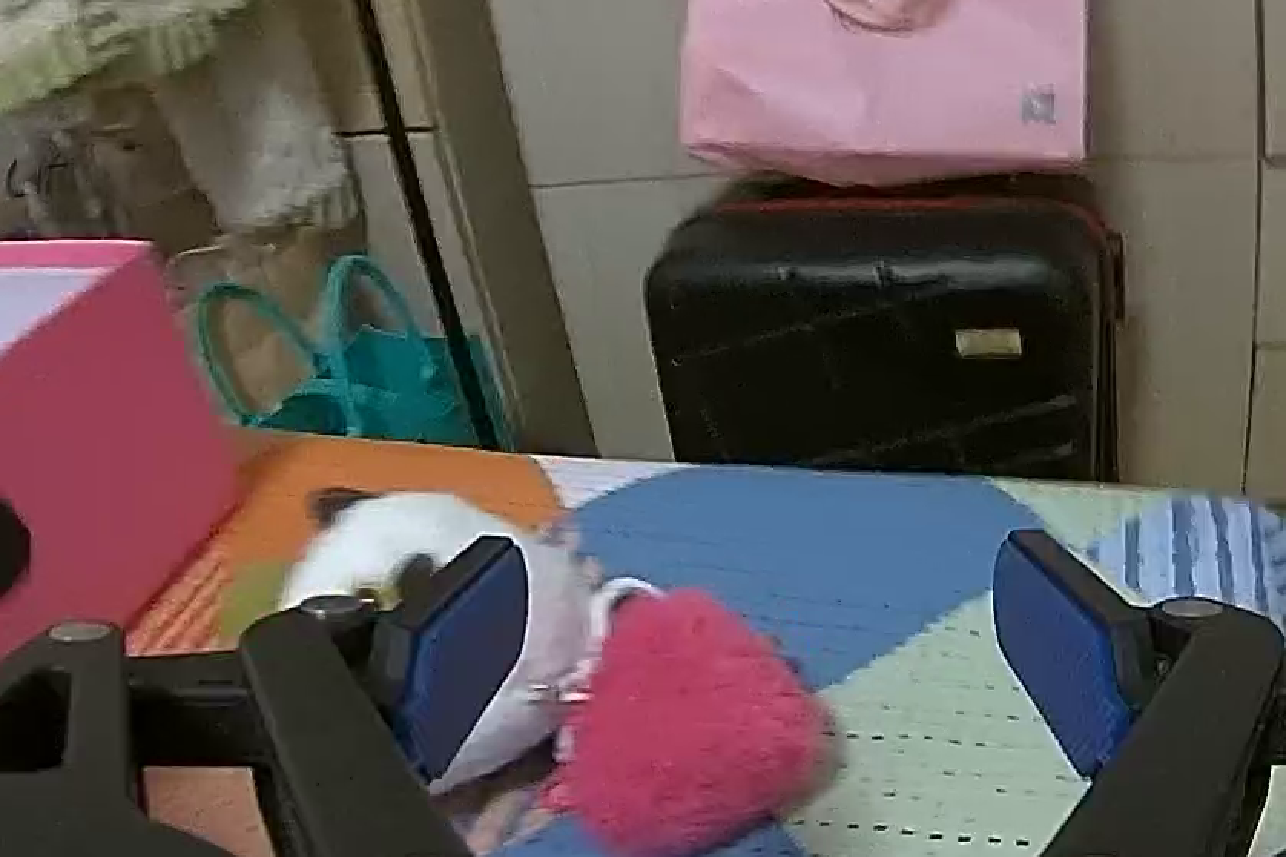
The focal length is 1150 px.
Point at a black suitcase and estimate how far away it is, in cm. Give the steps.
Location: (939, 326)
Edge pixels: (649, 330), (1116, 330)
Size in pixels = 1116 - 649 = 467 px
Physical size ~ 36.5 cm
Distance = focal length * physical size / size in pixels = 1150 * 36.5 / 467 = 89.9 cm
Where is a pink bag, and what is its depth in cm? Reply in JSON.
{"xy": [889, 0], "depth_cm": 84.4}
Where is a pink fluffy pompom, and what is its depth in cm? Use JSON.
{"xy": [692, 736], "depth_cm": 24.2}
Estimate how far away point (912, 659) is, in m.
0.298
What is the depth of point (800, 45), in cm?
87.1
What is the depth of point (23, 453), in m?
0.306
